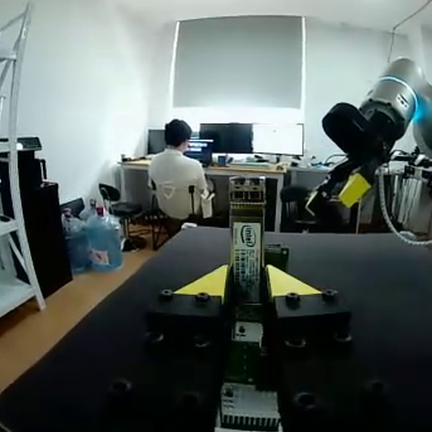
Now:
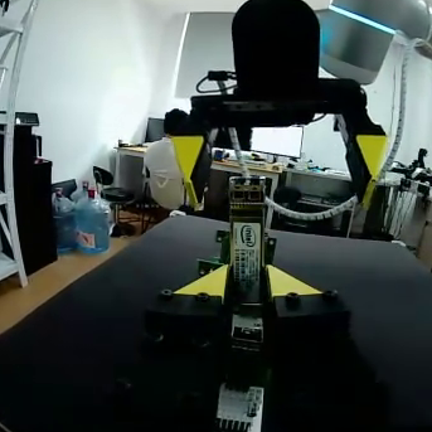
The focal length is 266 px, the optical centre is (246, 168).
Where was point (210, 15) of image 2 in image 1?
[200, 22]
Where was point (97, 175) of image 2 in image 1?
[104, 192]
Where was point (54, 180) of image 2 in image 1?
[62, 201]
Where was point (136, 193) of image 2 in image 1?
[144, 206]
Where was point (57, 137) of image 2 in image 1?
[60, 158]
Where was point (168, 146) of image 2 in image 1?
[171, 157]
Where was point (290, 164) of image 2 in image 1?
[293, 162]
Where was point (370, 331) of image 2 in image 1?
[384, 323]
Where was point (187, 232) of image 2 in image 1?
[200, 243]
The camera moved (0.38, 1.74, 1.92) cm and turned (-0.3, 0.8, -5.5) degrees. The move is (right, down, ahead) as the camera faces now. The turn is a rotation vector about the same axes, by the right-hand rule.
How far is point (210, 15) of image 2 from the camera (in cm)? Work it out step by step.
Same point in image 1: (200, 22)
Lens distortion: too large to triangulate
Depth ≈ 307.5 cm
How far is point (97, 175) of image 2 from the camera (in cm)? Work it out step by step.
Same point in image 1: (104, 192)
Lens distortion: too large to triangulate
Depth ≈ 201.0 cm
